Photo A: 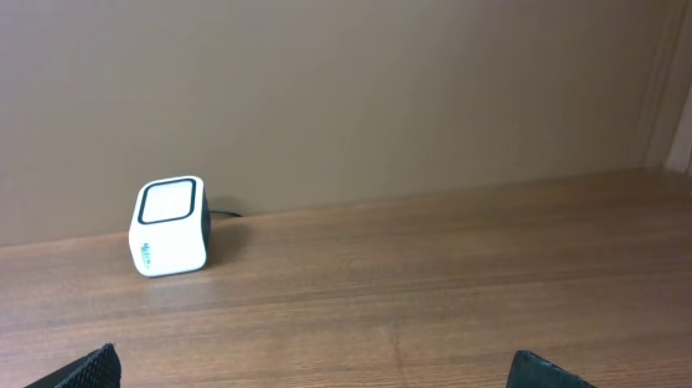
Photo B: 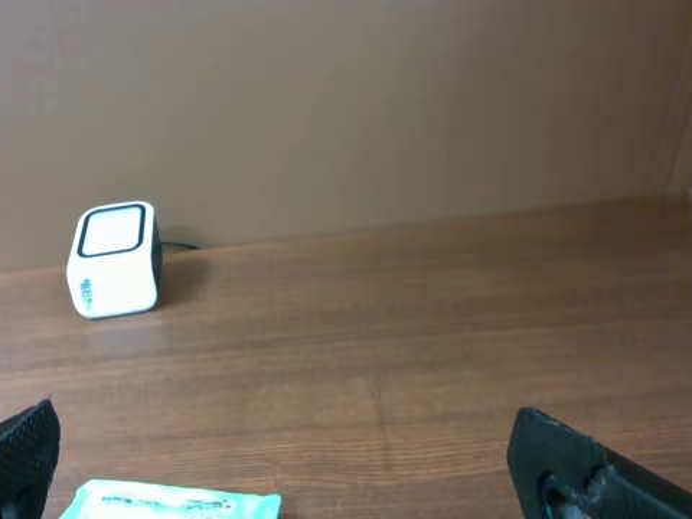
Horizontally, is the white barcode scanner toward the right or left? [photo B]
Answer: left
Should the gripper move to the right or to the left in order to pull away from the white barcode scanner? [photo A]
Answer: right
